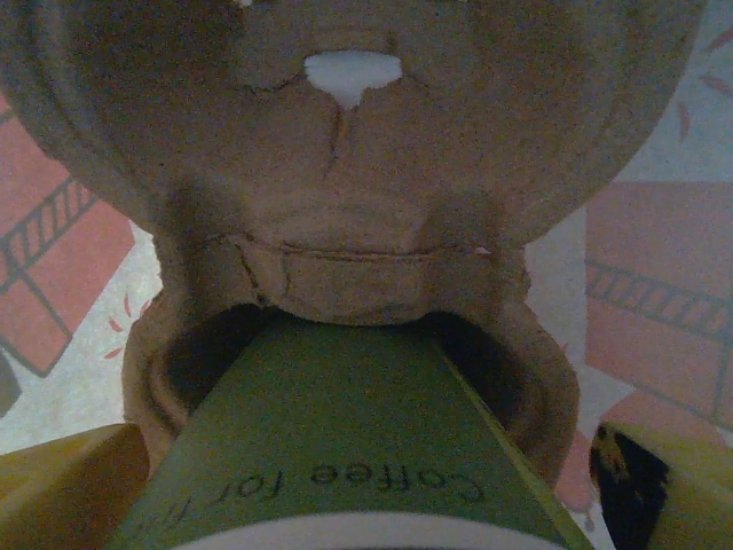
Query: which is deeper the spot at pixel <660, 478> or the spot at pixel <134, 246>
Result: That's the spot at pixel <134, 246>.
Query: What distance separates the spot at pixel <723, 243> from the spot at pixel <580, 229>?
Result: 3.9 cm
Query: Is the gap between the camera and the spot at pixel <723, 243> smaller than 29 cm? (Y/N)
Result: Y
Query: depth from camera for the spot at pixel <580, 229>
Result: Depth: 12.2 cm.
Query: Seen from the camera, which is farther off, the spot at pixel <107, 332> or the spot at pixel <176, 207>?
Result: The spot at pixel <107, 332> is farther.
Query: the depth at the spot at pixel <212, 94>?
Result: Depth: 10.9 cm.
